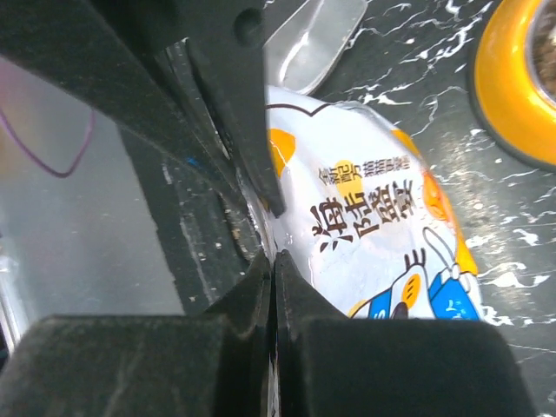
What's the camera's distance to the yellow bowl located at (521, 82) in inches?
11.6 in
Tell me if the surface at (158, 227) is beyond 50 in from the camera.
no
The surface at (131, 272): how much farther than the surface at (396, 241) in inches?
13.5 in
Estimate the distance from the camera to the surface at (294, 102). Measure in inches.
6.3 in
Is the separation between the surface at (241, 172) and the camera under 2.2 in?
no
